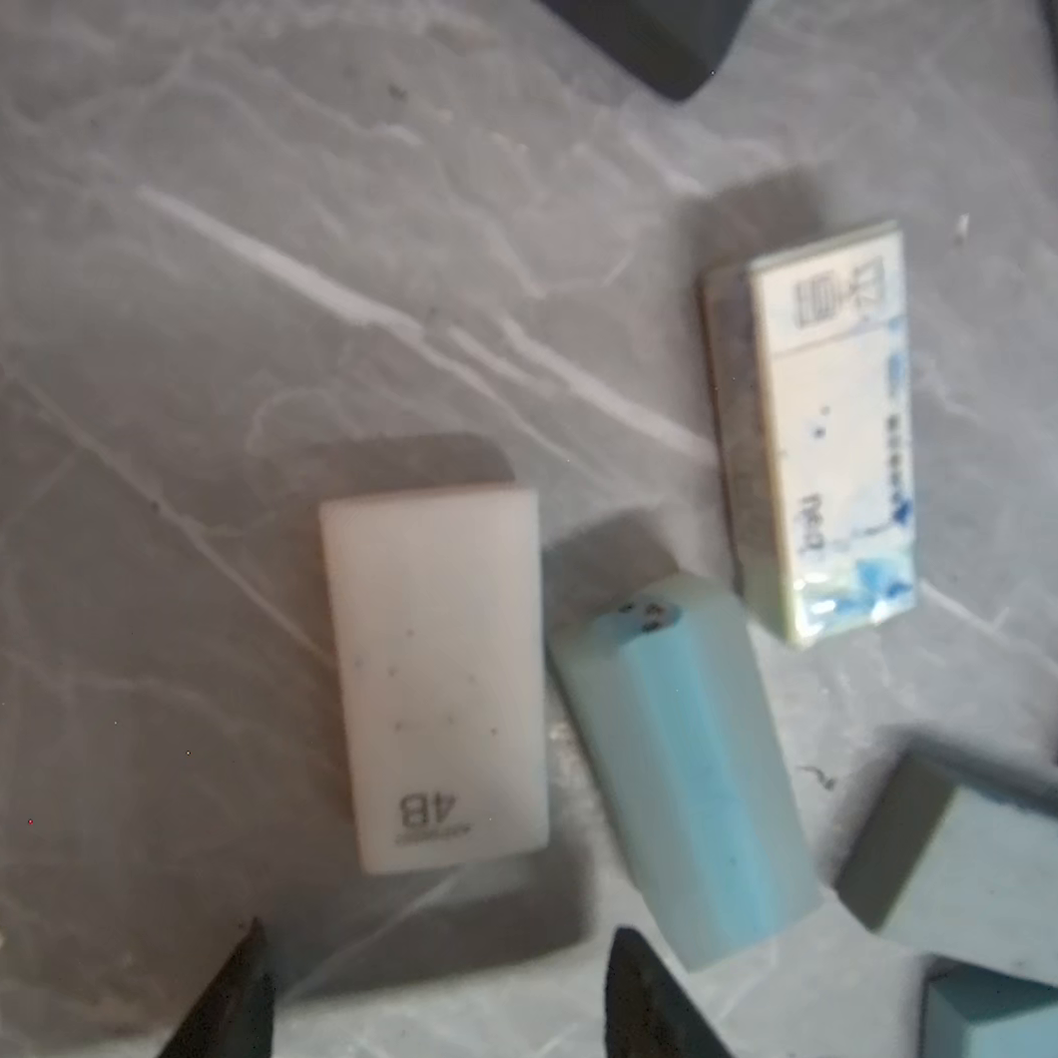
1. Would sliding the white eraser at (x=429, y=555) rightward in the image start closing the horizontal gap to the light-blue eraser at (x=656, y=667)?
yes
2. From the viewpoint of someone looking back toward the camera, is the light-blue eraser at (x=656, y=667) right of the white eraser at (x=429, y=555)?
no
